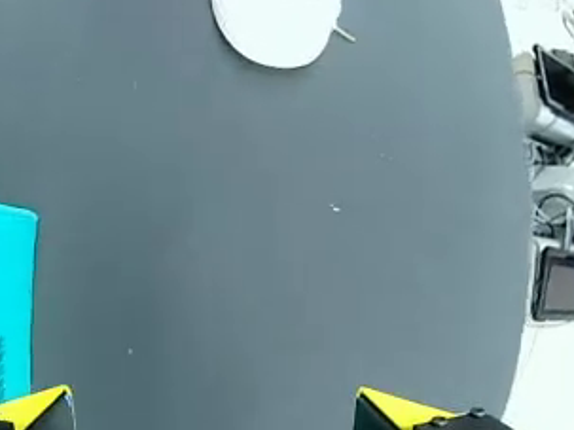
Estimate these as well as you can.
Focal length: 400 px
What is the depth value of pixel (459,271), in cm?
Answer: Approximately 34.5 cm
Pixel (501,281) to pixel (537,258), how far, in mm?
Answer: Approximately 741 mm
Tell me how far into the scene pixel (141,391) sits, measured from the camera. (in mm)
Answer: Approximately 270 mm
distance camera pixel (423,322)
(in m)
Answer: Approximately 0.333 m
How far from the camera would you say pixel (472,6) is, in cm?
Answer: Approximately 38.0 cm
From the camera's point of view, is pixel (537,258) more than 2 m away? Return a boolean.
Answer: False
